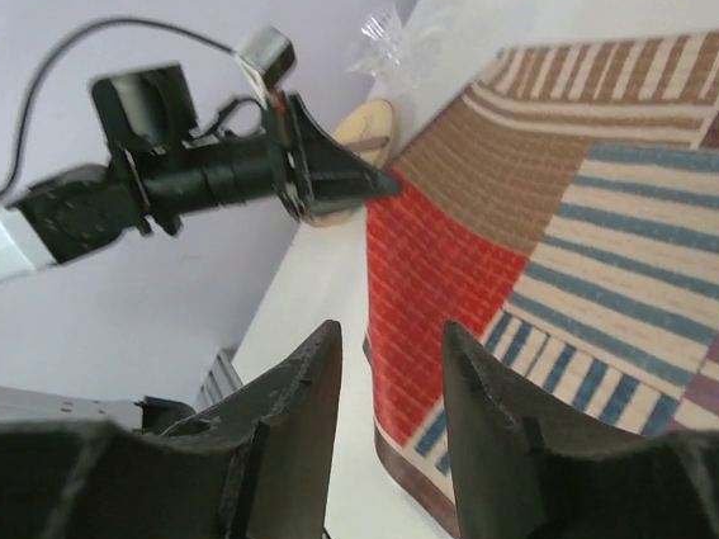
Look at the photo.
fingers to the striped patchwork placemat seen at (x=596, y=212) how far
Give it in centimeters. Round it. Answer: 26
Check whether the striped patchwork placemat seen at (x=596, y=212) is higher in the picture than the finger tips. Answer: yes
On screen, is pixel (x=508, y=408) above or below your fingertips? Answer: below
